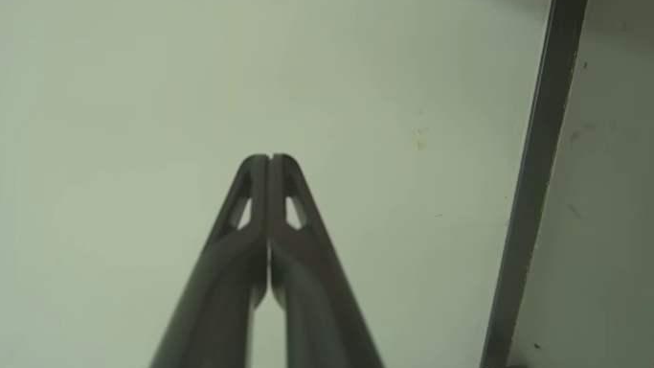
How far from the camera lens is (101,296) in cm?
65.9

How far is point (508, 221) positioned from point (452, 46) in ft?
1.035

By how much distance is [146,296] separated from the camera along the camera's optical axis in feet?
2.224

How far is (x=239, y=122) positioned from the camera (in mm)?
582

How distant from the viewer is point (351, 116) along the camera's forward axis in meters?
0.615

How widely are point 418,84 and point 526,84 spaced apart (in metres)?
0.159

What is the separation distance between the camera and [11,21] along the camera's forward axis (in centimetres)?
46.4

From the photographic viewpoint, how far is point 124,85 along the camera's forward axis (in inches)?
20.74

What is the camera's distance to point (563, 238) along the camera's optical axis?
734 mm

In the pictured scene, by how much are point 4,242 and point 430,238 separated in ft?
2.001

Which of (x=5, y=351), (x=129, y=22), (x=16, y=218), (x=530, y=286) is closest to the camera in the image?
(x=129, y=22)

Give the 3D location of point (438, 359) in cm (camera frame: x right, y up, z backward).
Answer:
(20.1, -32.0, -88.6)

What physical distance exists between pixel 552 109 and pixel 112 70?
0.594 meters

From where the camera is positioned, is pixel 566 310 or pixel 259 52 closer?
pixel 259 52

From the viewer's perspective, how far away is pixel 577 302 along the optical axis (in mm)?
720

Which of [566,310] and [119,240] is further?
[566,310]

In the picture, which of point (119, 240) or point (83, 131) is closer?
point (83, 131)

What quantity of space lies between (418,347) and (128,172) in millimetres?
586

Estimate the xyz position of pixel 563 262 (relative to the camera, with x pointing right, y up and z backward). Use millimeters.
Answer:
(359, -117, -741)

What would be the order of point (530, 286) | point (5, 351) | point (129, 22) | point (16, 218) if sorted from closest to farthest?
point (129, 22), point (16, 218), point (5, 351), point (530, 286)

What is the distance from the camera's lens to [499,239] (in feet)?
2.565

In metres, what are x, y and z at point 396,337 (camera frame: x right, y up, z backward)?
(0.119, -0.265, -0.835)

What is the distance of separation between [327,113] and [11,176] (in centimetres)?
40.6
